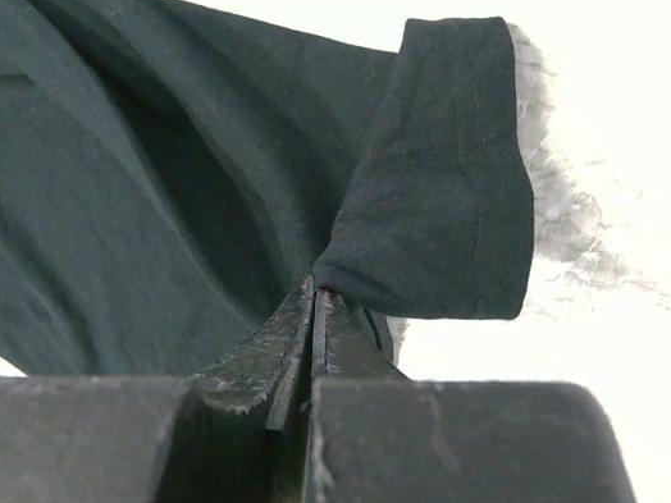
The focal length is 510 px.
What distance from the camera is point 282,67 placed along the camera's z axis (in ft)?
0.71

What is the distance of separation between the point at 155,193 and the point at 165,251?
0.04m

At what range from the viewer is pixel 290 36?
21.4 centimetres

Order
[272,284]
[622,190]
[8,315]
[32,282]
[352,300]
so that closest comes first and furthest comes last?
[352,300] → [622,190] → [272,284] → [32,282] → [8,315]

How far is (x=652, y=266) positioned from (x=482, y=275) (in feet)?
0.22

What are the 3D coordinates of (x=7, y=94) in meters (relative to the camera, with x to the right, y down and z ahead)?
(-0.203, -0.097, 0.303)

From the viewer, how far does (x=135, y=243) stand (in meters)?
0.29

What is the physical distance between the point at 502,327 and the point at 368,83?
0.377ft

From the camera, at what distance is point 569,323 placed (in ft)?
0.65

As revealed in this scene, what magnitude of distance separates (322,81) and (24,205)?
0.756 feet

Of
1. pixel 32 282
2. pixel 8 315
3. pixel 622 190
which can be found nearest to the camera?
pixel 622 190

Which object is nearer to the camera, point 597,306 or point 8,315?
point 597,306

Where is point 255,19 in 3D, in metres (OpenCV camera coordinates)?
(-0.036, -0.103, 0.219)

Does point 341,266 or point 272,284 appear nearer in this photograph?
point 341,266

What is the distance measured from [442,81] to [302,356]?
0.390ft

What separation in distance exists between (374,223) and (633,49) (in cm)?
10.4

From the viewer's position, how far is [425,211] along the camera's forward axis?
0.17m

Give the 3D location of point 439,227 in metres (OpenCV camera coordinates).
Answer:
(0.034, -0.008, 0.165)

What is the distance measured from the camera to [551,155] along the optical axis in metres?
0.18

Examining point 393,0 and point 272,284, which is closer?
point 393,0

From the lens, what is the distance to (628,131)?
17.0cm

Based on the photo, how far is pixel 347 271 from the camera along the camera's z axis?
155mm

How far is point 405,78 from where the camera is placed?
17.4cm
